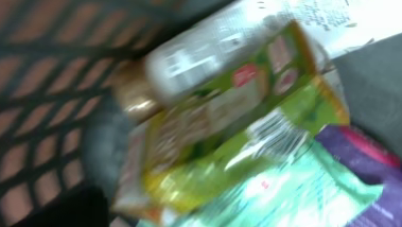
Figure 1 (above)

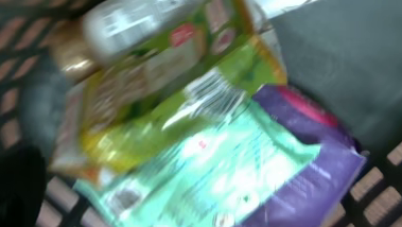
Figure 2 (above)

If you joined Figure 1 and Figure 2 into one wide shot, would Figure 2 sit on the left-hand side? no
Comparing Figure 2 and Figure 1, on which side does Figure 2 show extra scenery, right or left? right
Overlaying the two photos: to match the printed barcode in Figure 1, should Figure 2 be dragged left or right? right
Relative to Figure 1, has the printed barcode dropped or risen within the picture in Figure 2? risen
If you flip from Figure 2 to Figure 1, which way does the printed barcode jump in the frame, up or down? down
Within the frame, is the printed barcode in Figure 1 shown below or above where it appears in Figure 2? below
